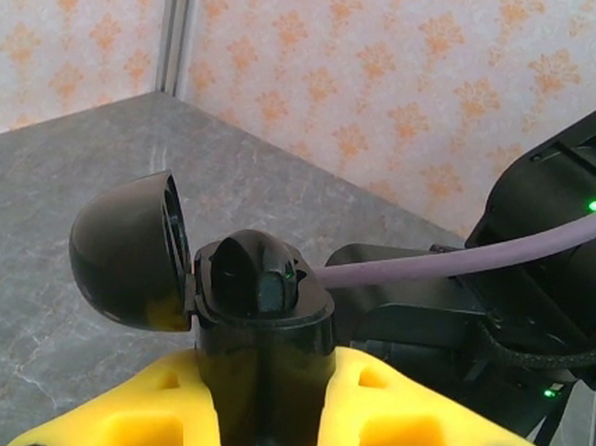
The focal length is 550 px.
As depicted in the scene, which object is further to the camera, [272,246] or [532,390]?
[532,390]

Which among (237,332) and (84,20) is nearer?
(237,332)

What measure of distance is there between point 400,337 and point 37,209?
0.471m

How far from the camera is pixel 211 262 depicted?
8.0cm

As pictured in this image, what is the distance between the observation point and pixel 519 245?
18.0cm

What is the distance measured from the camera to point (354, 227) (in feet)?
2.239

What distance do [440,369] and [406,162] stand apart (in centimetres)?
59.1

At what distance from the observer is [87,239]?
74mm

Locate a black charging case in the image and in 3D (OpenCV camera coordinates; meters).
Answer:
[266,334], at (-0.004, 0.014, 0.072)

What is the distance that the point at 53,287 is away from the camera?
0.474 meters

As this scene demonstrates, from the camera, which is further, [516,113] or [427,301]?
[516,113]

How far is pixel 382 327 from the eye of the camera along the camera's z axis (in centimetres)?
19.9

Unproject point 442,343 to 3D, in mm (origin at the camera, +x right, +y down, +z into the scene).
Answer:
(54, 45, 213)

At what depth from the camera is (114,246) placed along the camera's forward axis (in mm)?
72

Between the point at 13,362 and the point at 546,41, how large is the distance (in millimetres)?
640

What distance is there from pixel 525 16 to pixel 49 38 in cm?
59.6

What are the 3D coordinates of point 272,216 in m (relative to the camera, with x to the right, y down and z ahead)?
(-0.031, -0.009, 0.655)

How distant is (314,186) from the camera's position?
0.739 meters

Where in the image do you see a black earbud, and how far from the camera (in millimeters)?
(256, 274), 75 millimeters
